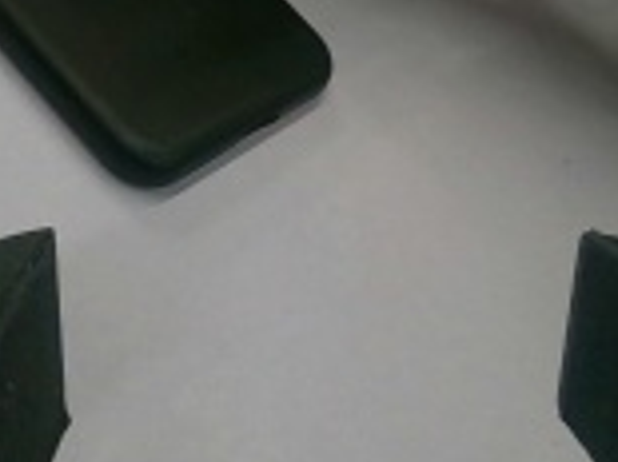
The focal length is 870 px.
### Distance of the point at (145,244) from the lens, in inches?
7.5 inches

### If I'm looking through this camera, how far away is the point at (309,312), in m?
0.203 meters

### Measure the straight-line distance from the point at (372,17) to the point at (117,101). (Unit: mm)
103 millimeters

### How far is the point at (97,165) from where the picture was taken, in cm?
19.6 centimeters

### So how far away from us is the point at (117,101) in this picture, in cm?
19.7 centimeters

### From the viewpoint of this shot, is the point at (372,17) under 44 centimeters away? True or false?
true

